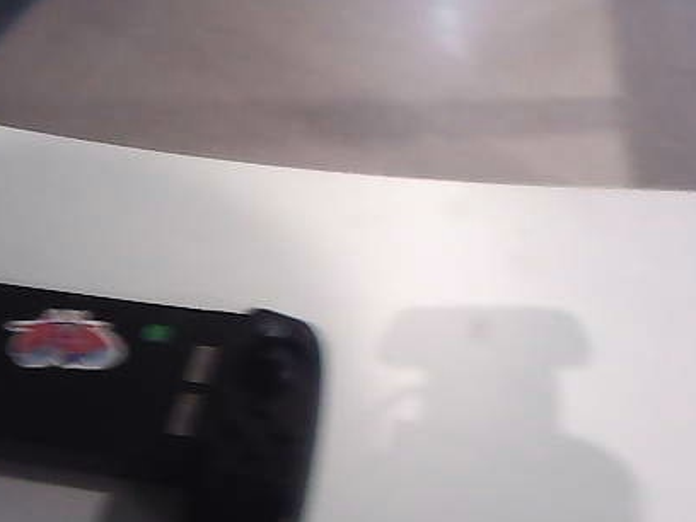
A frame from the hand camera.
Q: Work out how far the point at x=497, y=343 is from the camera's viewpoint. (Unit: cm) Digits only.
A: 36.6
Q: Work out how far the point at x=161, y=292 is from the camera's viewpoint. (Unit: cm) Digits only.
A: 38.3
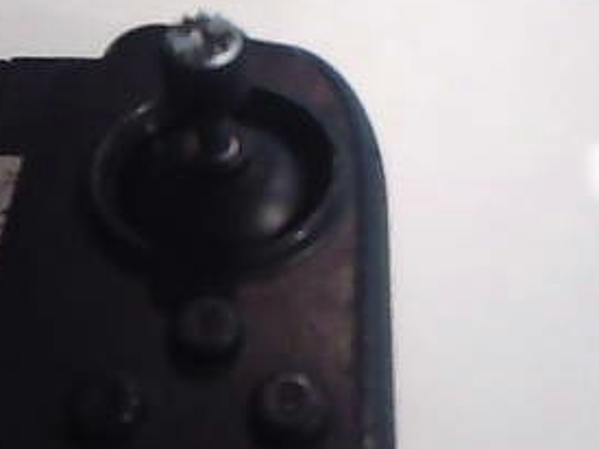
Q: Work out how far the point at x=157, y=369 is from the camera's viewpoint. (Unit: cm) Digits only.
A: 10.0
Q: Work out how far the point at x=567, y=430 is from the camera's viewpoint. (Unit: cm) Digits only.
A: 14.0
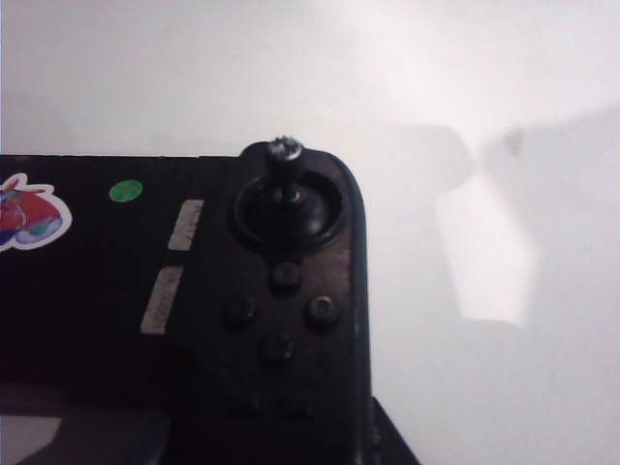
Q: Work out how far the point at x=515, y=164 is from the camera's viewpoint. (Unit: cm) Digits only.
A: 17.4
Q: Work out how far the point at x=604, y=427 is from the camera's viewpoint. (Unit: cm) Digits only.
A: 12.1
